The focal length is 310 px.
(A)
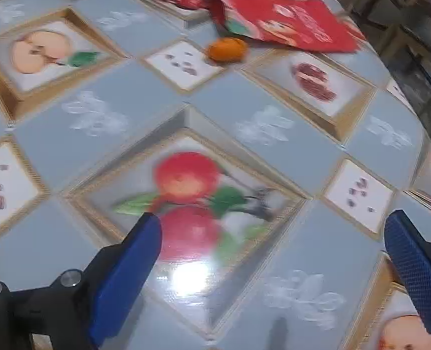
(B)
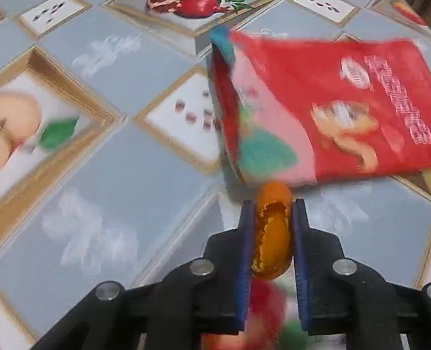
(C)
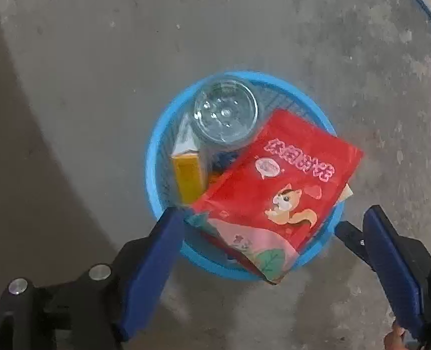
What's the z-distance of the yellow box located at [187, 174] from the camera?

35.6 centimeters

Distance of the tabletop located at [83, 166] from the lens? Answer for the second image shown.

17.6 centimeters

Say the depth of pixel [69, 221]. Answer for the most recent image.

49.9 centimeters

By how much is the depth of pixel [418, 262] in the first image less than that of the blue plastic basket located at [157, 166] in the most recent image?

25.3 centimeters

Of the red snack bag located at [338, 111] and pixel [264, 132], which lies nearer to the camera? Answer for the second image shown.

pixel [264, 132]

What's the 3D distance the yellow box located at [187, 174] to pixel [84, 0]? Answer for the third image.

47.8 centimeters

